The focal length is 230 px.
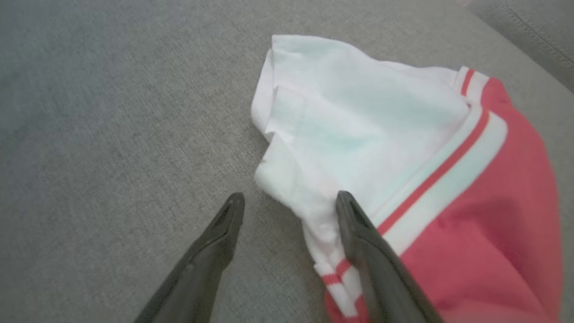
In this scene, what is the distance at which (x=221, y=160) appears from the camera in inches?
5.35

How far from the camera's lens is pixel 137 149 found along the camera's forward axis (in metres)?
0.138

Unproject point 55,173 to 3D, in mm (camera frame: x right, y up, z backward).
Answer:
(-140, -7, -131)

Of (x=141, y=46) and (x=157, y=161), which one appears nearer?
(x=157, y=161)

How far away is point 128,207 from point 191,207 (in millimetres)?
36

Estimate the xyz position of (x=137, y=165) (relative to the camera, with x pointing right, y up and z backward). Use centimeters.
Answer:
(-8.9, -0.2, -13.4)

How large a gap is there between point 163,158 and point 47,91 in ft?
0.301

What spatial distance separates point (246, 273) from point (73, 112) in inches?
5.88

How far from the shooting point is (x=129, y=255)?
113 mm

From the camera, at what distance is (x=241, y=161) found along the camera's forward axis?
0.136 metres

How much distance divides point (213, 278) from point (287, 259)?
45 mm

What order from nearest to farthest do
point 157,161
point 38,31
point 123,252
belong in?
point 123,252 < point 157,161 < point 38,31

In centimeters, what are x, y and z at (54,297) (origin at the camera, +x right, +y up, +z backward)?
(-12.1, -7.0, -10.6)

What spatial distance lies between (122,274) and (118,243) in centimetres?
1.6

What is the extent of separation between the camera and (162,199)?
0.125 meters

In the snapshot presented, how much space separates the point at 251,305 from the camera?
10.4cm

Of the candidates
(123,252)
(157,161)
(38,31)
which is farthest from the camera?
(38,31)

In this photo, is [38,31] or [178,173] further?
[38,31]

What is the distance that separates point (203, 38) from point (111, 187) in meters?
0.125

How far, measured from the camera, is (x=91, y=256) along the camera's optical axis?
0.371 feet

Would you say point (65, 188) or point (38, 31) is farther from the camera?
point (38, 31)

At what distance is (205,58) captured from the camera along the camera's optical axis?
17.2cm

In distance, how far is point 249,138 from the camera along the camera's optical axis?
0.469 feet
